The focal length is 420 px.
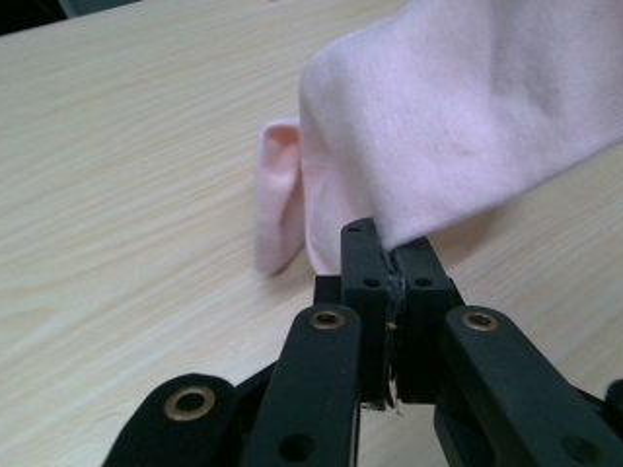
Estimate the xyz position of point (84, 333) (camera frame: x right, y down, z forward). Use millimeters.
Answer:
(-90, 40, 174)

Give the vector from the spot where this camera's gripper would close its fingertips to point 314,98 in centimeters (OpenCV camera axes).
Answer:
(-1.7, -4.7, 1.2)

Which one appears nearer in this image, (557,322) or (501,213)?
(557,322)

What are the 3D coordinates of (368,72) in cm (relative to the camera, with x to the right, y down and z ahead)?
(1.4, -3.9, 10.3)

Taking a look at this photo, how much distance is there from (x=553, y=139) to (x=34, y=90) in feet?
1.187

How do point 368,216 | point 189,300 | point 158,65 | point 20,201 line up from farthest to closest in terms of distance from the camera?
point 158,65
point 20,201
point 189,300
point 368,216

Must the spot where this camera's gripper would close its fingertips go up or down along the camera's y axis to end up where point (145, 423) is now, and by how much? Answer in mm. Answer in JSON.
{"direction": "down", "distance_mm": 16}

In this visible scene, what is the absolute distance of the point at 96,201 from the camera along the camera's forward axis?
0.754 feet

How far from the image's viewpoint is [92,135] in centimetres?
27.6

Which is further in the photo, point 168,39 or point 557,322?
point 168,39

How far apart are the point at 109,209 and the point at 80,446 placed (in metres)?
0.118

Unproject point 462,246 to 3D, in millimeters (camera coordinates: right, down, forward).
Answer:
(66, 6, 180)

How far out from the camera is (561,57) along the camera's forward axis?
81 millimetres

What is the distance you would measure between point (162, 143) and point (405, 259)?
0.211 metres

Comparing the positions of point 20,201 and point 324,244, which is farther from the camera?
point 20,201

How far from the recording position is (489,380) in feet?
0.184

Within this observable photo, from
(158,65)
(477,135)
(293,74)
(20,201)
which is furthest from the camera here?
(158,65)

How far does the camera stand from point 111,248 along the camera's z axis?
0.672 feet

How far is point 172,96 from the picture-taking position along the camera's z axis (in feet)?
0.982

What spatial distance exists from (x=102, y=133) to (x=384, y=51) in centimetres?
23.0

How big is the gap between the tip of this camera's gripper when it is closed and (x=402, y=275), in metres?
0.027

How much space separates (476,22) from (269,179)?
8.8 centimetres

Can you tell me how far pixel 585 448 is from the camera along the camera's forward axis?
0.045 metres

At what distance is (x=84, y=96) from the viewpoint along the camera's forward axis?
12.29 inches

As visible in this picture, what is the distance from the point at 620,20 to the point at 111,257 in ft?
0.661

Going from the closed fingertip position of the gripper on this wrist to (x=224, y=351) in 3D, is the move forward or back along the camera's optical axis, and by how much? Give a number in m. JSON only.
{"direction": "forward", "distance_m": 0.048}

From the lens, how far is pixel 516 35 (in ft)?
0.281
